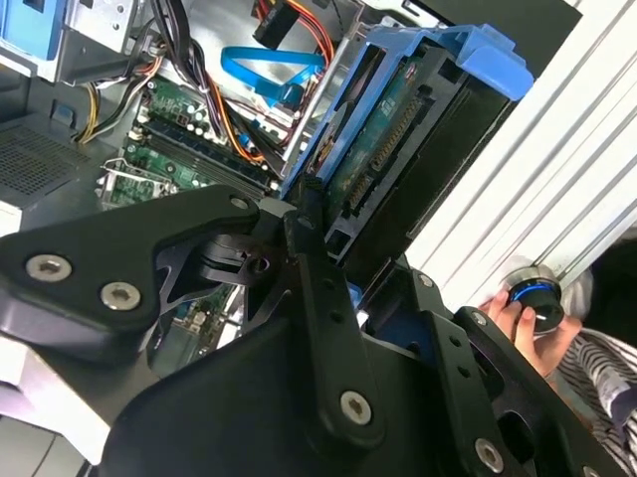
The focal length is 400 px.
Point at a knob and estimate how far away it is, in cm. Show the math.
Position in the image: (533, 285)
Edges: (521, 268), (552, 329)
Size in the image = √((552 − 521)² + (329 − 268)²) = 68 px
Actual size ≈ 7.8 cm
Distance = focal length × actual size / size in the image = 400 × 7.8 / 68 = 45.9 cm
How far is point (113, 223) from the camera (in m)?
0.080
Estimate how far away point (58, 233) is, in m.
0.072
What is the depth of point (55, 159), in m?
0.358
